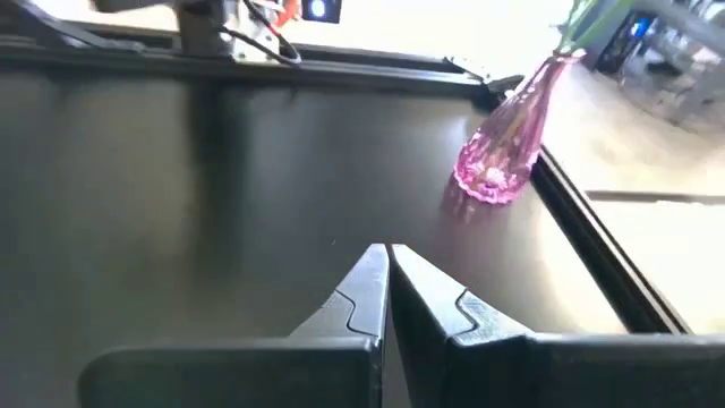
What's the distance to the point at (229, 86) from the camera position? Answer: roughly 42.2 centimeters
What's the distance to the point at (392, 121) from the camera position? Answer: roughly 42.6 centimeters
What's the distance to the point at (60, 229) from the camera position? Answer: roughly 25.7 centimeters
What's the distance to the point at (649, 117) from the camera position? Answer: roughly 248.0 centimeters
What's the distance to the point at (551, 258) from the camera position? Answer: roughly 32.0 centimeters
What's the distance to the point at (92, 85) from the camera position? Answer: roughly 37.9 centimeters
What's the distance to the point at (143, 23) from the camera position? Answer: roughly 46.4 centimeters
